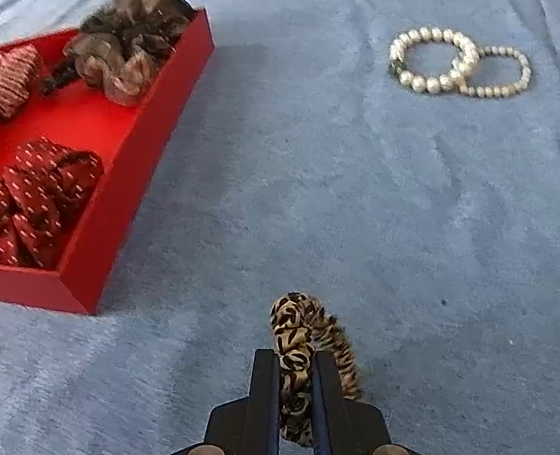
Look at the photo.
Q1. I need to know which of the spot at pixel (508, 279) and the spot at pixel (407, 177) is farther from the camera.
A1. spot at pixel (407, 177)

Q2. I need the actual distance from the spot at pixel (295, 209) to the spot at pixel (406, 12), not the on-screen one. Give it in m. Number only.
A2. 0.222

Q3. Tell me: the spot at pixel (530, 262) or the spot at pixel (295, 209), which is nearer the camera?
A3. spot at pixel (530, 262)

